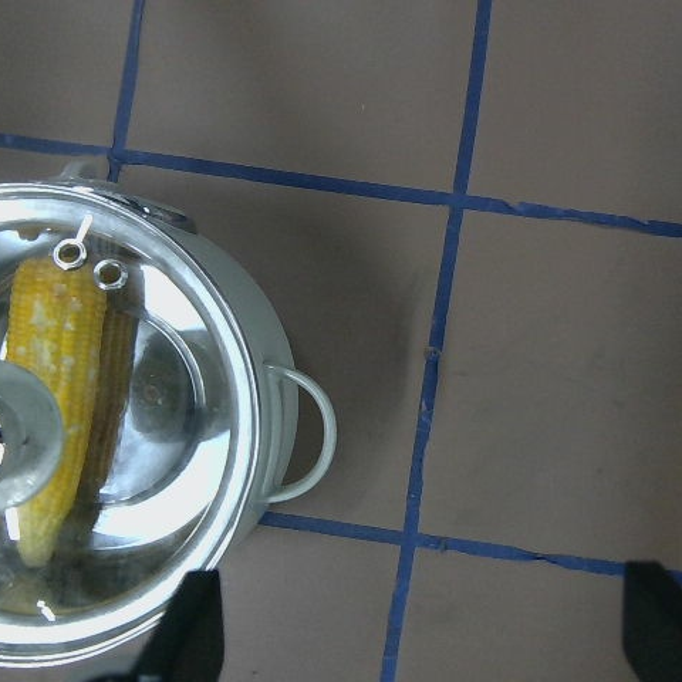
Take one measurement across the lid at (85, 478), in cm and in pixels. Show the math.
True size: about 23.4 cm
Edges: (85, 188), (85, 655)
Size in the image = 655 - 188 = 467 px
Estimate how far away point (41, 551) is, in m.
0.39
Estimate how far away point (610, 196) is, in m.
0.46
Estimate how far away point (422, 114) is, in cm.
45.9
